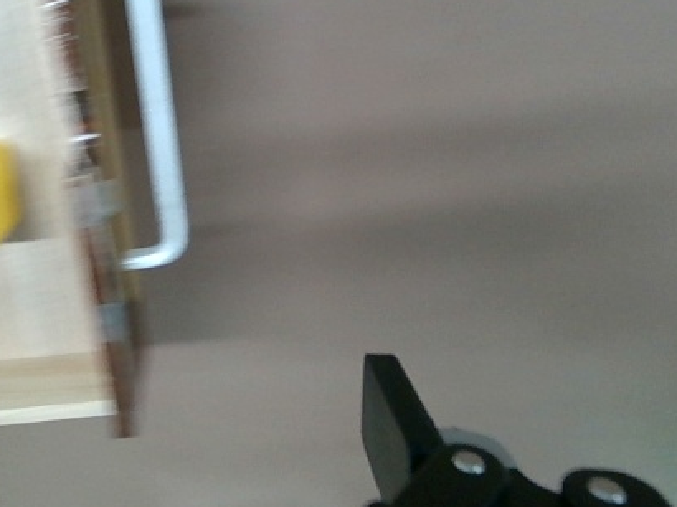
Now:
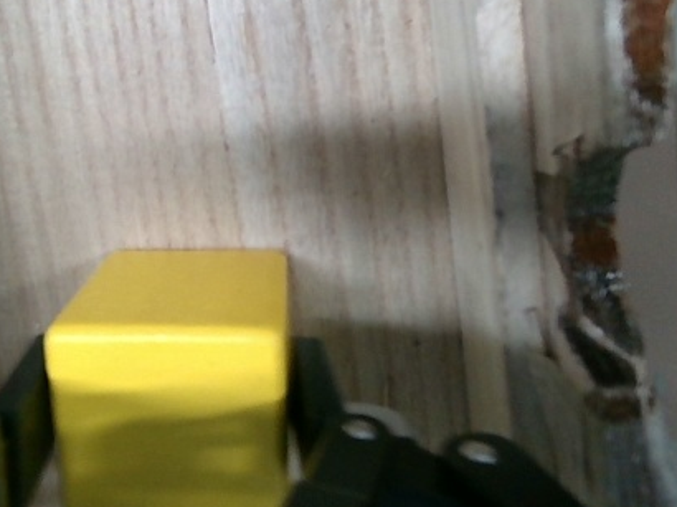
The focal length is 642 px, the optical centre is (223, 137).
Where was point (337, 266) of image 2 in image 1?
[27, 149]
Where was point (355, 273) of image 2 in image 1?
[36, 152]
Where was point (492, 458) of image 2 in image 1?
on the gripper
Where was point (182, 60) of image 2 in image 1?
out of view
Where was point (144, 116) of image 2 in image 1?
out of view
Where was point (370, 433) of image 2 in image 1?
on the gripper
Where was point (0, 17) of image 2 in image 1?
out of view
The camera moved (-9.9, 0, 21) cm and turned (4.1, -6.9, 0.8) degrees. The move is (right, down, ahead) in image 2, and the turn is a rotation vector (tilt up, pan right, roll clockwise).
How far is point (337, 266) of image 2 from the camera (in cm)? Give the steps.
In image 1: (27, 149)
Lens distortion: small
Without the rotation = (27, 149) rotated by (-4.1, 6.9, -0.8) degrees = (109, 196)
Disparity in x = 109 - 337 = -228 px
Pixels from centre = 109 - 223 = -114 px
Depth = (focal length × move right - pixels from centre × move ahead) / disparity = (642 × (-9.9) - (-114) × 21) / (-228) = (-6355.8 - (-2394)) / (-228) = -3961.8 / (-228) = 17.4 cm
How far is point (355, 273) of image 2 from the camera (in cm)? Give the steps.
In image 1: (36, 152)
Lens distortion: small
Without the rotation = (36, 152) rotated by (-4.1, 6.9, -0.8) degrees = (117, 199)
Disparity in x = 117 - 355 = -238 px
Pixels from centre = 117 - 223 = -106 px
Depth = (focal length × move right - pixels from centre × move ahead) / disparity = (642 × (-9.9) - (-106) × 21) / (-238) = (-6355.8 - (-2226)) / (-238) = -4129.8 / (-238) = 17.4 cm
